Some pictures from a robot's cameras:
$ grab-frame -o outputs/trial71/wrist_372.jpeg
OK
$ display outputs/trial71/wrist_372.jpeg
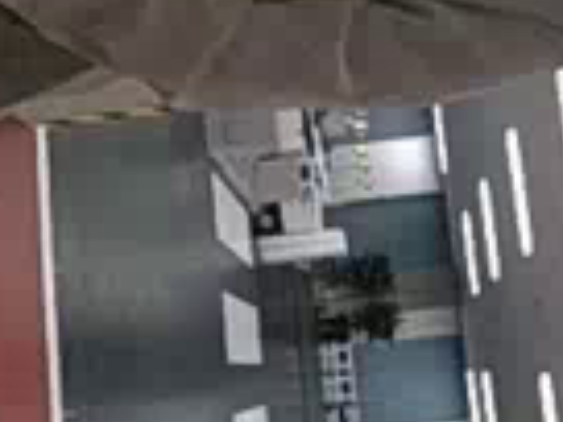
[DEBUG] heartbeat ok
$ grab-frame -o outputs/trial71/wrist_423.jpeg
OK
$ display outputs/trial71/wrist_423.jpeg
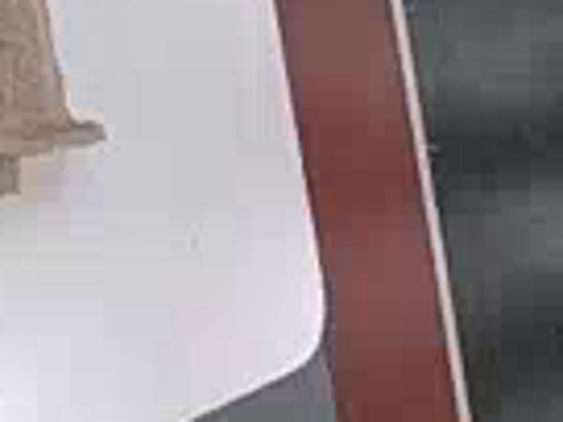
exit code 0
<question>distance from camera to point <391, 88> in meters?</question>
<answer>The camera sees point <391, 88> at a depth of 2.84 metres.</answer>
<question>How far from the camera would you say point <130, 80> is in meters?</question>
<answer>Measured from the camera, point <130, 80> is 0.36 metres away.</answer>
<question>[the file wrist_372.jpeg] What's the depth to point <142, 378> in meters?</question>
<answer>The distance between the camera and point <142, 378> comes out to 4.30 metres.</answer>
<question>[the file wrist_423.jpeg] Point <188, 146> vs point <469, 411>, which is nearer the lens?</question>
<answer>Between point <188, 146> and point <469, 411>, the one closer to the camera is point <188, 146>.</answer>
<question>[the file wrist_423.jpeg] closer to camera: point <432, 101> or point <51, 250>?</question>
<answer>Between point <432, 101> and point <51, 250>, the one more in the foreground is point <51, 250>.</answer>
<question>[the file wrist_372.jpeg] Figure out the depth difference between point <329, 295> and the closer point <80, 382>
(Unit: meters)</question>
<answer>The depth offset of point <329, 295> relative to point <80, 382> is 5.97 metres.</answer>
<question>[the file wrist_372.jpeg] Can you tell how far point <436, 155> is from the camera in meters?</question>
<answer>Point <436, 155> lies at roughly 9.32 metres from the camera.</answer>
